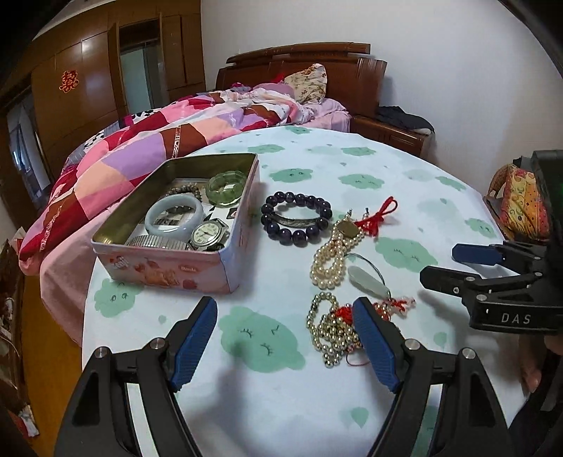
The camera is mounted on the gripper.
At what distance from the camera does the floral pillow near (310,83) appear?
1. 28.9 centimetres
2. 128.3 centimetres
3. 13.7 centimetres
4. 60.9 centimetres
2
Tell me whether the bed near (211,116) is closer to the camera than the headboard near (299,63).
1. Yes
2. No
1
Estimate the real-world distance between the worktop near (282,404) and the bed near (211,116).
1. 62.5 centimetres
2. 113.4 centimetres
2
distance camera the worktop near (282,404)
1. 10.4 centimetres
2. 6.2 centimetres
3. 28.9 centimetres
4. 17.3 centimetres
1
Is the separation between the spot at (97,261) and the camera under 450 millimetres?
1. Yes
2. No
1
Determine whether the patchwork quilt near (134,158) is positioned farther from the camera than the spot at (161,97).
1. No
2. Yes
1
